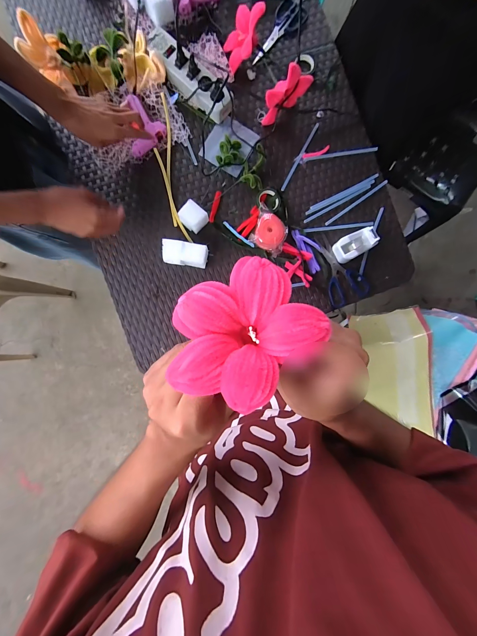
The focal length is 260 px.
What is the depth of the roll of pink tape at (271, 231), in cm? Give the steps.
Edge pixels: (275, 214), (262, 249)
Real span ≈ 8.9 cm
Span in the image = sqrt((275 - 262)^2 + (249 - 214)^2) = 37 px
Depth = focal length * real span / span in the image = 260 * 8.9 / 37 = 62.5 cm
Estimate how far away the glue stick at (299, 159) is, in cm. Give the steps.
Edge pixels: (318, 122), (281, 190)
Real span ≈ 19.1 cm
Span in the image = sqrt((318 - 281)^2 + (190 - 122)^2) = 77 px
Depth = focal length * real span / span in the image = 260 * 19.1 / 77 = 64.5 cm
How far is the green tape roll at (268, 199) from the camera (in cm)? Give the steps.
Edge pixels: (269, 188), (269, 212)
Real span ≈ 5.7 cm
Span in the image = 212 - 188 = 24 px
Depth = focal length * real span / span in the image = 260 * 5.7 / 24 = 61.8 cm
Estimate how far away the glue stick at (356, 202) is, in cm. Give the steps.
Edge pixels: (325, 225), (387, 181)
Real span ≈ 18.9 cm
Span in the image = sqrt((387 - 325)^2 + (225 - 181)^2) = 76 px
Depth = focal length * real span / span in the image = 260 * 18.9 / 76 = 64.7 cm
